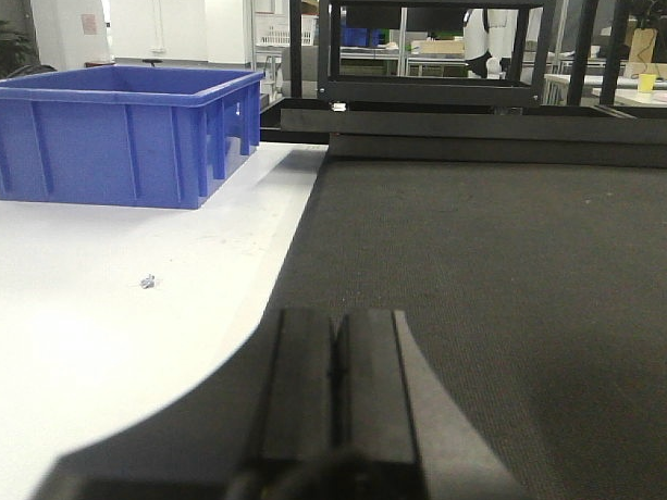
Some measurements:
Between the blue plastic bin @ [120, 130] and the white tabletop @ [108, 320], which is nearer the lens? I'd say the white tabletop.
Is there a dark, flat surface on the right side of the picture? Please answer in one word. Yes
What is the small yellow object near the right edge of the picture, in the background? It appears to be a yellow cup.
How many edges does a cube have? Twelve edges
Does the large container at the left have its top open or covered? The top of the container is open.
